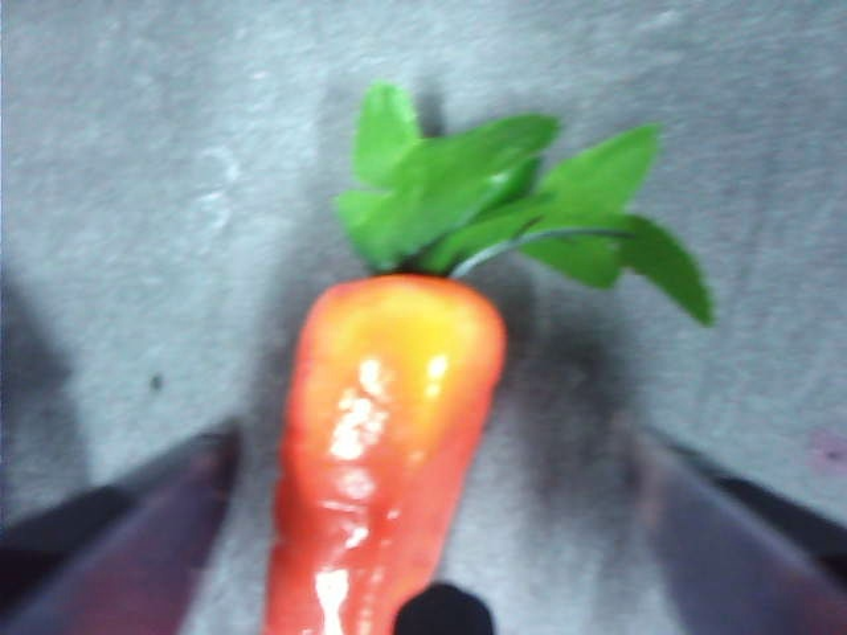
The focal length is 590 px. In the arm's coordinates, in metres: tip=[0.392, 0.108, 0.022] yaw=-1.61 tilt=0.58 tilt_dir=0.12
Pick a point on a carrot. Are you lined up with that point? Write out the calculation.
Carrot: at (384, 451)
Where the gripper would land: (433, 430)
Error right in the picture ≈ -0.007 m
Error up in the picture ≈ -0.004 m
Picture right, in the arm's axes = (cos(yaw), sin(yaw)) = (cos(-1.61), sin(-1.61)) = (-0.039, -0.999)
Picture up, in the arm's axes = (-sin(yaw), cos(yaw)) = (0.999, -0.039)
Move = error right · picture right + error up · picture up = -0.007 · (-0.039, -0.999) + (-0.004) · (0.999, -0.039) = (-0.004, 0.007) m
Goal = tip + move = (0.392, 0.108) + (-0.004, 0.007) = (0.388, 0.115) m
Length of the move = √((-0.004)² + 0.007²) = 0.008 m
Lined up (within 0.02 m)? 0.008 < 0.02, so yes
